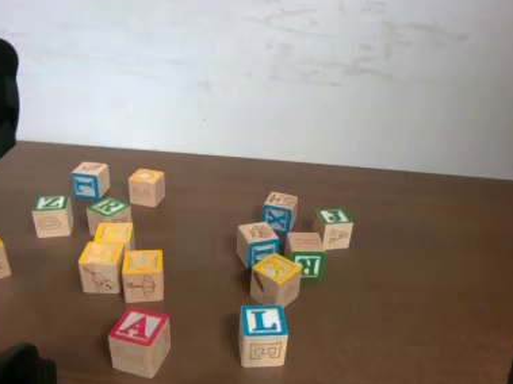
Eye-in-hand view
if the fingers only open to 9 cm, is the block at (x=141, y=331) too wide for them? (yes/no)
no

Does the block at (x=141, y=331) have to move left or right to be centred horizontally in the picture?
right

